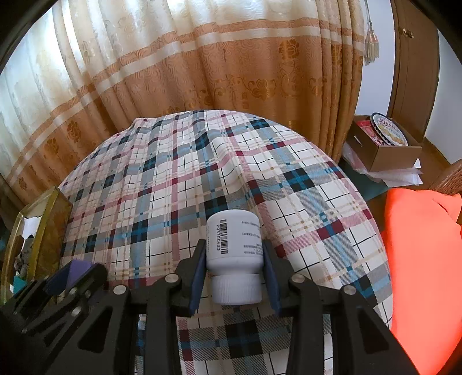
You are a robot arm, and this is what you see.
1. How wide do my fingers need to spread to hold the white bottle, in metres?
Roughly 0.032 m.
2. How much is the distance from the cardboard box located at <377, 158> to the white bottle located at <234, 251>, in metres?
Roughly 0.748 m.
3. Estimate the distance between the camera and the cardboard box located at <377, 158>. I need it in metres.
Roughly 0.523 m.
